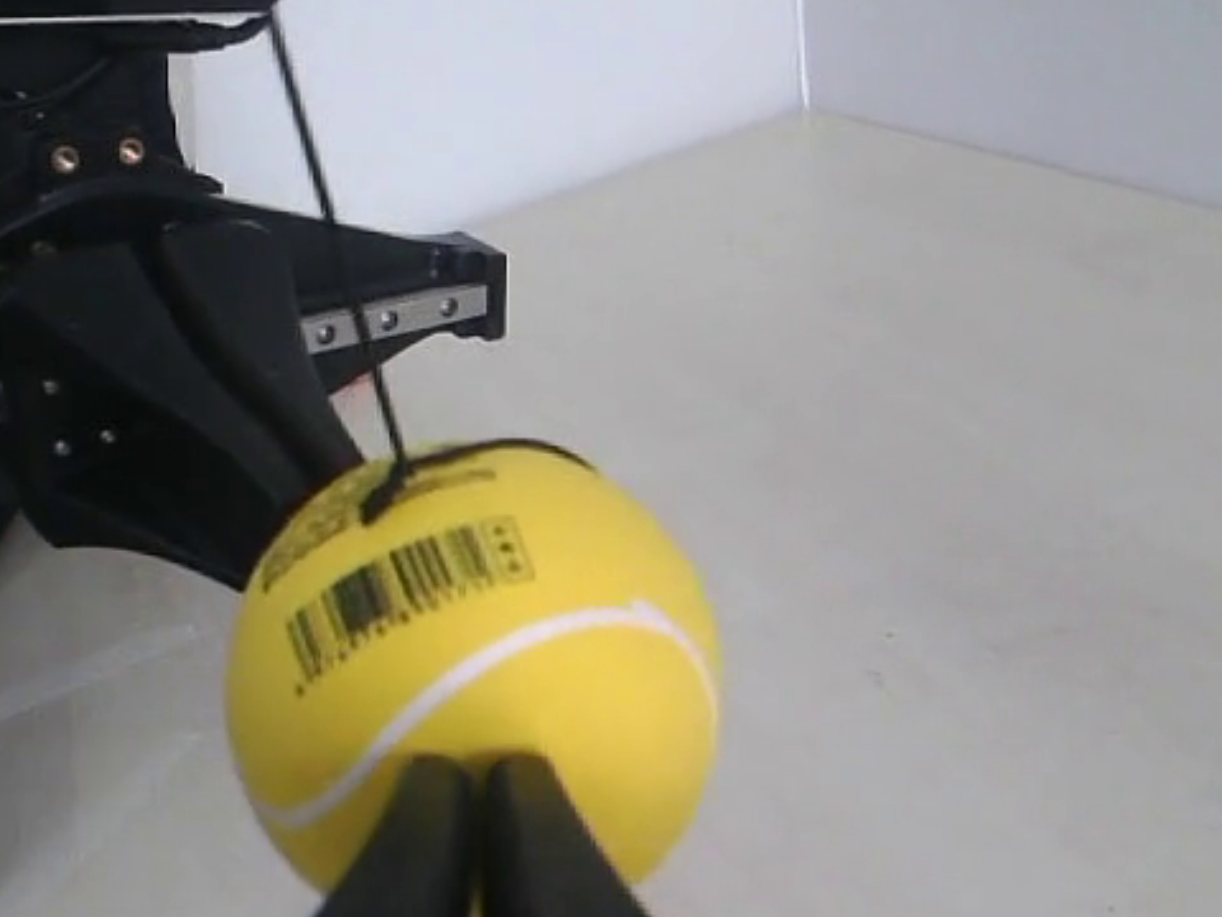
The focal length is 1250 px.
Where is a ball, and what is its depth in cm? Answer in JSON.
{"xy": [474, 658], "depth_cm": 11.5}
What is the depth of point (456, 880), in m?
0.092
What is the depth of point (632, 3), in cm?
82.3
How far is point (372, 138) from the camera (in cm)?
79.6
